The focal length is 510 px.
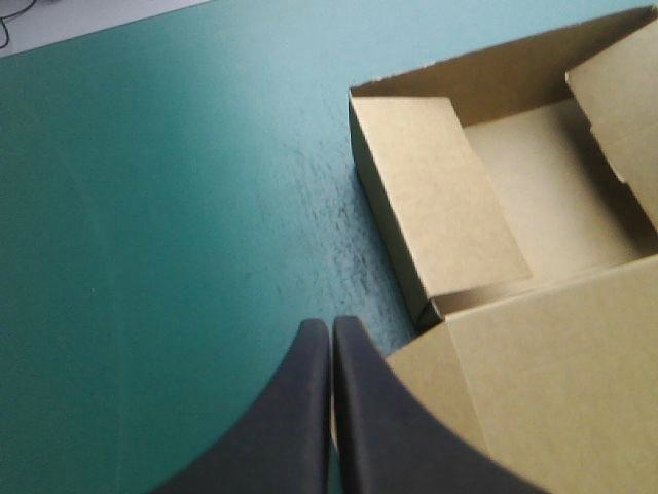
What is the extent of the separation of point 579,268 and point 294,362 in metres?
0.42

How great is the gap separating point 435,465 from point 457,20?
1.980 feet

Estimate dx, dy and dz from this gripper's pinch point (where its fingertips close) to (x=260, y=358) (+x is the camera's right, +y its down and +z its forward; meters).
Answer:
(-0.057, 0.087, 0.322)

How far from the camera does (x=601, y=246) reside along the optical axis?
0.46m

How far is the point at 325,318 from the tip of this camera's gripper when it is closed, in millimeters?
336

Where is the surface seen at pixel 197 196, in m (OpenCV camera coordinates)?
(-0.129, -0.026, 0.519)

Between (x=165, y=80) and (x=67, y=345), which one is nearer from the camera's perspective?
(x=67, y=345)

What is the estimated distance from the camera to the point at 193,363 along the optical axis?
0.45 metres

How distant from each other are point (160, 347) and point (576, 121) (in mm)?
453

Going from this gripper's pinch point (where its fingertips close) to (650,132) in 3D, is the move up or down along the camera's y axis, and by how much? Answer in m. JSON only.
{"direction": "up", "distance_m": 0.100}

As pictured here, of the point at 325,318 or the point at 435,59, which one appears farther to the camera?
the point at 435,59

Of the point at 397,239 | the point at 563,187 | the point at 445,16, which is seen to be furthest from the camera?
the point at 445,16

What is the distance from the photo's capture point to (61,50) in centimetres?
62.6

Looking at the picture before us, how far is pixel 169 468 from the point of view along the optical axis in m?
0.41

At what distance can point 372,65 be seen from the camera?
1.876 feet

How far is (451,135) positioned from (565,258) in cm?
15.3

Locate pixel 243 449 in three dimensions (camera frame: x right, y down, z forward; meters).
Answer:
(-0.011, 0.030, 0.068)

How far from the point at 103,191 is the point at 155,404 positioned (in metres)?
0.23

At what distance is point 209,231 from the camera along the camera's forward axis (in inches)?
19.70

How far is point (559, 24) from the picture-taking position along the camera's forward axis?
1.877 ft

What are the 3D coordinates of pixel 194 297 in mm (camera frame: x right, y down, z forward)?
(-120, 71, 472)

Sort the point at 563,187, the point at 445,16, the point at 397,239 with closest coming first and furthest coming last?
the point at 397,239, the point at 563,187, the point at 445,16

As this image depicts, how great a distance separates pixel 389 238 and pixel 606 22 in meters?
0.24

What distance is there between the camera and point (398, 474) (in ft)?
0.20

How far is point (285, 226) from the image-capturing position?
0.49 metres

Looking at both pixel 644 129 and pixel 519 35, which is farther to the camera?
pixel 519 35

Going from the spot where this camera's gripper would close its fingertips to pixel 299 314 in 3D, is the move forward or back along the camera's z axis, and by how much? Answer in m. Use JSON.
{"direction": "forward", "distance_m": 0.335}
